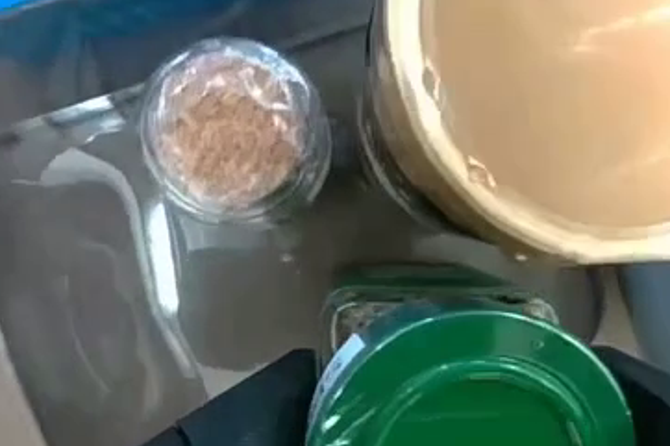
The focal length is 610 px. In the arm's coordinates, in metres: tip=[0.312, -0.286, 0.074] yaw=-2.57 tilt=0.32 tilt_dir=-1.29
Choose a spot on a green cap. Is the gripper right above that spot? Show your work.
Green cap: at (471, 433)
Going straight down, the gripper lands at: (468, 380)
Offset right in the picture ~ -0.007 m
Offset up in the picture ~ 0.001 m
Picture right, in the arm's axes = (cos(yaw), sin(yaw)) = (cos(-2.57), sin(-2.57)) = (-0.841, -0.541)
Picture up, in the arm's axes = (-sin(yaw), cos(yaw)) = (0.541, -0.841)
Move = offset right * picture right + offset up * picture up = -0.007 * (-0.841, -0.541) + 0.001 * (0.541, -0.841) = (0.006, 0.003) m
Goal = tip + move = (0.312, -0.286) + (0.006, 0.003) = (0.318, -0.283) m
Length of the move = sqrt(0.006**2 + 0.003**2) = 0.007 m
Lined up (within 0.02 m)? 0.007 < 0.02, so yes
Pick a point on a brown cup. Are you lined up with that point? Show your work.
Brown cup: at (606, 86)
Going straight down, the gripper lands at: (468, 380)
Offset right in the picture ~ 0.009 m
Offset up in the picture ~ 0.044 m
Picture right, in the arm's axes = (cos(yaw), sin(yaw)) = (cos(-2.57), sin(-2.57)) = (-0.841, -0.541)
Picture up, in the arm's axes = (-sin(yaw), cos(yaw)) = (0.541, -0.841)
Move = offset right * picture right + offset up * picture up = 0.009 * (-0.841, -0.541) + 0.044 * (0.541, -0.841) = (0.016, -0.042) m
Goal = tip + move = (0.312, -0.286) + (0.016, -0.042) = (0.328, -0.328) m
Length of the move = sqrt(0.016**2 + (-0.042)**2) = 0.045 m
Lined up (within 0.02 m)? 0.045 >= 0.02, so no
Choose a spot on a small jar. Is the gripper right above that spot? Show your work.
Small jar: at (234, 123)
Going straight down, the gripper lands at: (468, 380)
Offset right in the picture ~ -0.044 m
Offset up in the picture ~ 0.048 m
Picture right, in the arm's axes = (cos(yaw), sin(yaw)) = (cos(-2.57), sin(-2.57)) = (-0.841, -0.541)
Picture up, in the arm's axes = (-sin(yaw), cos(yaw)) = (0.541, -0.841)
Move = offset right * picture right + offset up * picture up = -0.044 * (-0.841, -0.541) + 0.048 * (0.541, -0.841) = (0.063, -0.017) m
Goal = tip + move = (0.312, -0.286) + (0.063, -0.017) = (0.375, -0.303) m
Length of the move = sqrt(0.063**2 + (-0.017)**2) = 0.065 m
Lined up (within 0.02 m)? 0.065 >= 0.02, so no
